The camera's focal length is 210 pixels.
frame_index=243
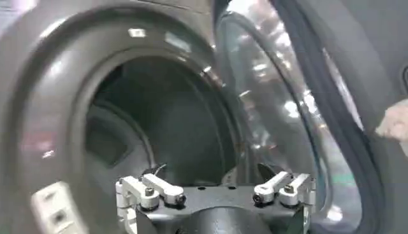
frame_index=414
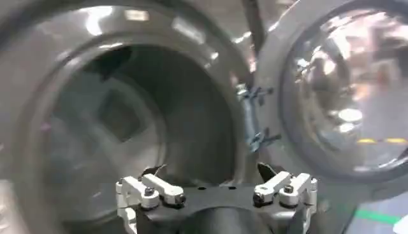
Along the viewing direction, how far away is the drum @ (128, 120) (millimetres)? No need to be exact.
1004 mm.

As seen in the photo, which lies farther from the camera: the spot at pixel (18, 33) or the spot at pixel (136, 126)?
The spot at pixel (136, 126).

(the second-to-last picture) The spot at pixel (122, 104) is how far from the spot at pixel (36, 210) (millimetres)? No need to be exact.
726 mm.

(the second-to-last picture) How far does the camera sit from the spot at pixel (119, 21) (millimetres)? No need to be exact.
408 mm.

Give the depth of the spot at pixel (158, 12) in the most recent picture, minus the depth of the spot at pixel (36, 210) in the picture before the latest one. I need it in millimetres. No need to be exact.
130 mm.

